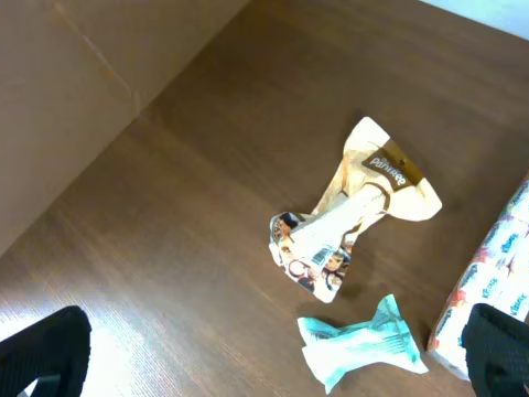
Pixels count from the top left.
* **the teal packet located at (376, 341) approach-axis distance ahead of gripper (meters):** 0.191
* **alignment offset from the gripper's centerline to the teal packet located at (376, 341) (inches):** right 3.4; down 8.5
